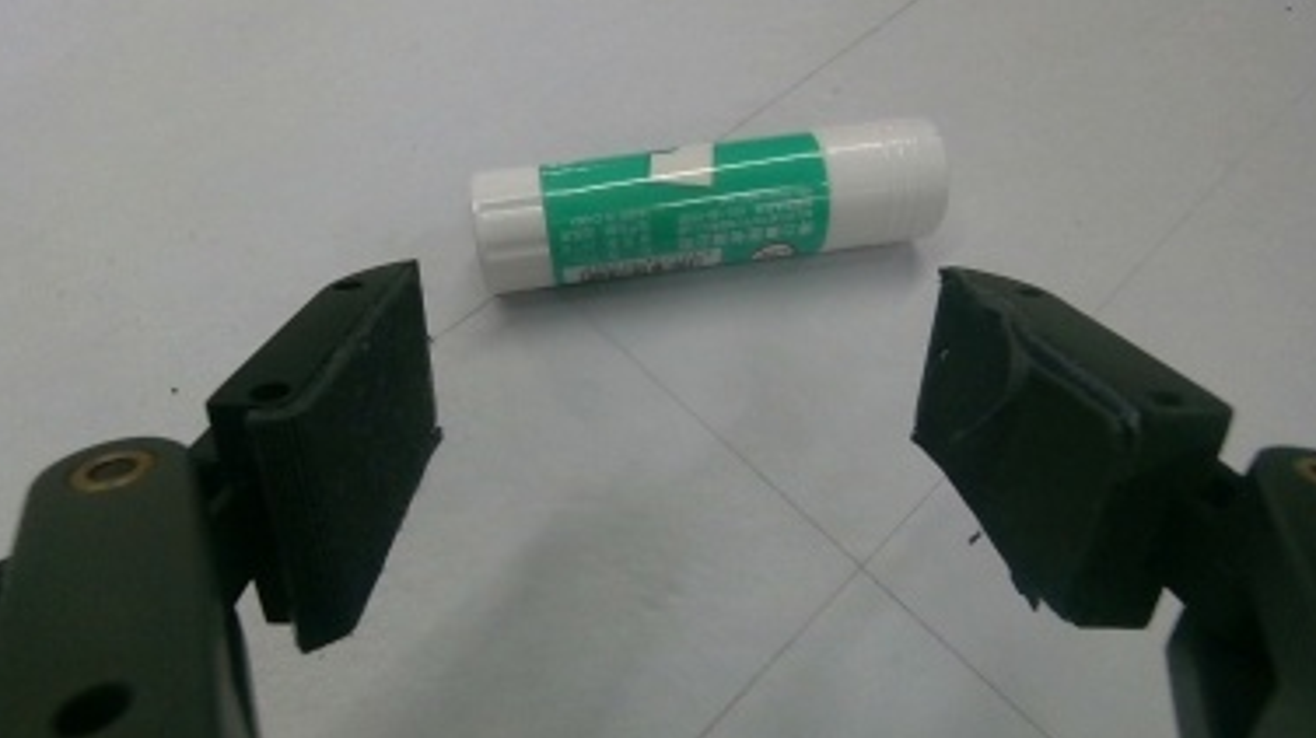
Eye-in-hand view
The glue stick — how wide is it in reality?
Just about 1.0 inches.
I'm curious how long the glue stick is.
Around 3.8 inches long.
